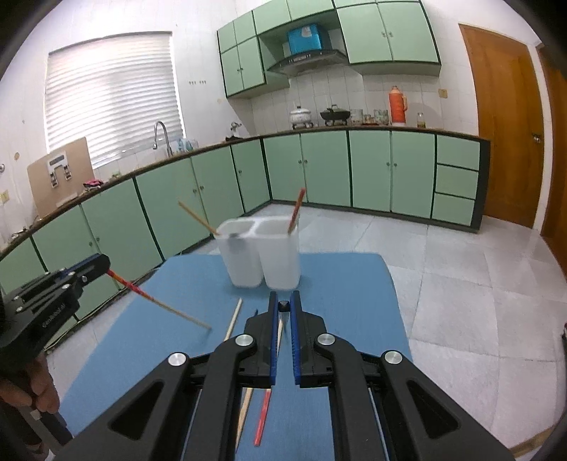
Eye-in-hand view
* **depth reading for the point at (342,154):** 6 ft
* **depth reading for the point at (295,138):** 6 ft
* **depth reading for the point at (382,97):** 5 ft
* **depth reading for the point at (155,179):** 4 ft
* **depth reading for the point at (126,193):** 4 ft
* **depth reading for the point at (470,262):** 3 ft
* **straight-line distance the point at (470,262) to the point at (155,179):** 7 ft
